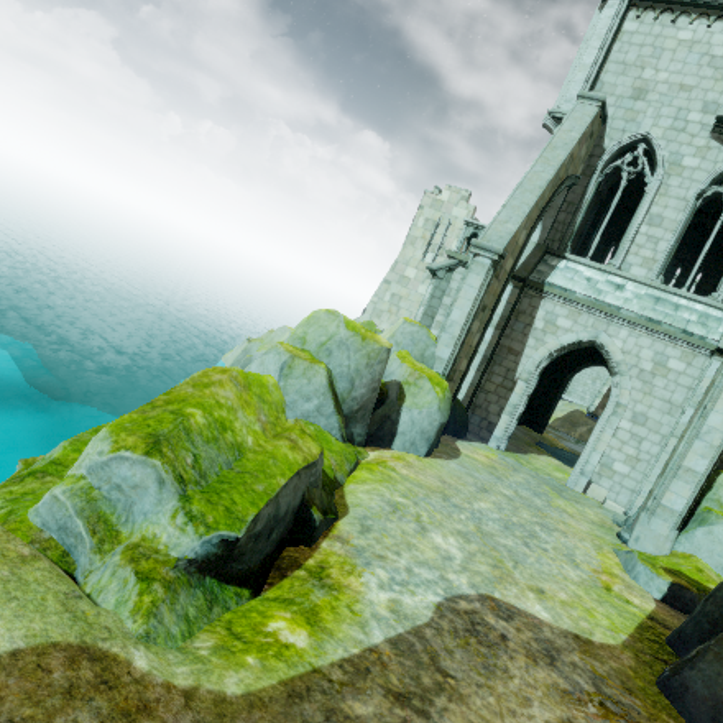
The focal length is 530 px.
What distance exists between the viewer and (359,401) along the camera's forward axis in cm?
1178

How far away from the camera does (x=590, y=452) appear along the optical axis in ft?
56.5

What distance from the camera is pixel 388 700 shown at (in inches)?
178

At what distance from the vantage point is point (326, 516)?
298 inches

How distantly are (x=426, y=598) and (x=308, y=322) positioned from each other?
7.22 m

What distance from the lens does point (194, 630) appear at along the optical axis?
4.66 m

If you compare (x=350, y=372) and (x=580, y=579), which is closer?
(x=580, y=579)

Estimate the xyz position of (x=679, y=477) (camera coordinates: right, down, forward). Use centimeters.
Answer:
(776, 286, 1256)

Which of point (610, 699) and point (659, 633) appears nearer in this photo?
point (610, 699)

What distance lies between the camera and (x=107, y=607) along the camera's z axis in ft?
14.2

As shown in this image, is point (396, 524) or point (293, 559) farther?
point (396, 524)

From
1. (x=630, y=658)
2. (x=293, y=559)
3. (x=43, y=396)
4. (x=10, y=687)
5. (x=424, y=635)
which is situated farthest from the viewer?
(x=43, y=396)

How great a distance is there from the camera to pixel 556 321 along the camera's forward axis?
18160 millimetres

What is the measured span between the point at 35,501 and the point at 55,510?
0.65 meters

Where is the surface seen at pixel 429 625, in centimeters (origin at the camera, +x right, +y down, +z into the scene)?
(81, 314, 596)

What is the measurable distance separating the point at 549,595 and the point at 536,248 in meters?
13.6

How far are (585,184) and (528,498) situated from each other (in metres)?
11.5

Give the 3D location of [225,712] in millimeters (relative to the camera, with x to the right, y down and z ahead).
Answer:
(-1018, 2639, 3727)

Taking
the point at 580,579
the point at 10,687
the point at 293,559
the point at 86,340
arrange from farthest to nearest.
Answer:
the point at 86,340 > the point at 580,579 > the point at 293,559 > the point at 10,687

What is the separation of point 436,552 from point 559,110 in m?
17.0

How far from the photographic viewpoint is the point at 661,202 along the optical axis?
17697 mm

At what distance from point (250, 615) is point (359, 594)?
4.60ft

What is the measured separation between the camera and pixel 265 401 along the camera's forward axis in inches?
301
